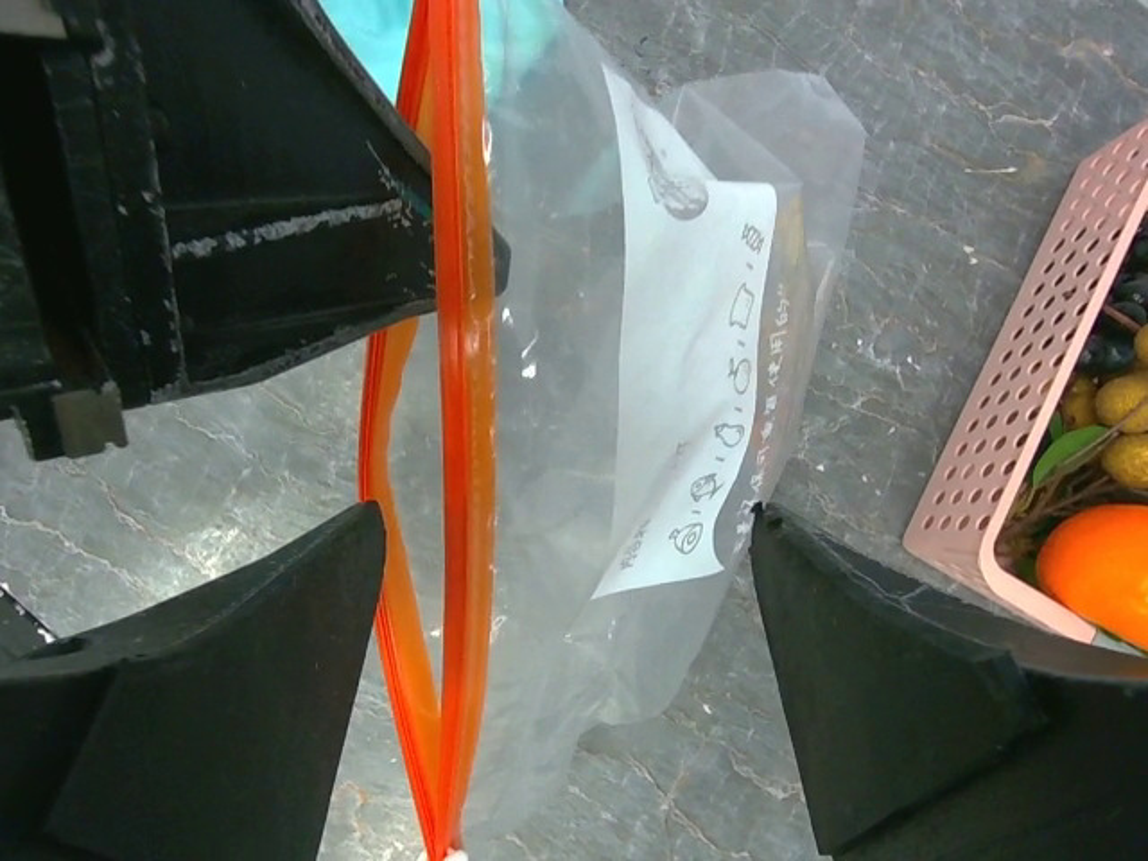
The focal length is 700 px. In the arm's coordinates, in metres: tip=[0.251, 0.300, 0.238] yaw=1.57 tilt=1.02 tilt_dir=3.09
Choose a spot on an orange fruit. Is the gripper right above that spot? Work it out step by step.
Orange fruit: at (1095, 556)
Spot straight below the gripper: (531, 518)
Offset right in the picture ≈ 0.240 m
Offset up in the picture ≈ -0.018 m
Picture right, in the arm's axes = (cos(yaw), sin(yaw)) = (cos(1.57), sin(1.57)) = (0.001, 1.000)
Picture up, in the arm's axes = (-sin(yaw), cos(yaw)) = (-1.000, 0.001)
Move = offset right × picture right + offset up × picture up = 0.240 × (0.001, 1.000) + (-0.018) × (-1.000, 0.001) = (0.018, 0.240) m
Goal = tip + move = (0.251, 0.300) + (0.018, 0.240) = (0.269, 0.540) m
Length of the move = √(0.018² + 0.240²) = 0.241 m
Lined up (within 0.02 m)? 0.241 ≥ 0.02, so no
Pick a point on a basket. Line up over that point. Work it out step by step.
Basket: at (991, 449)
Spot straight below the gripper: (531, 518)
Offset right in the picture ≈ 0.228 m
Offset up in the picture ≈ 0.033 m
Picture right, in the arm's axes = (cos(yaw), sin(yaw)) = (cos(1.57), sin(1.57)) = (0.001, 1.000)
Picture up, in the arm's axes = (-sin(yaw), cos(yaw)) = (-1.000, 0.001)
Move = offset right × picture right + offset up × picture up = 0.228 × (0.001, 1.000) + 0.033 × (-1.000, 0.001) = (-0.033, 0.228) m
Goal = tip + move = (0.251, 0.300) + (-0.033, 0.228) = (0.218, 0.528) m
Length of the move = √((-0.033)² + 0.228²) = 0.230 m
Lined up before moving (within 0.02 m)? 0.230 ≥ 0.02, so no
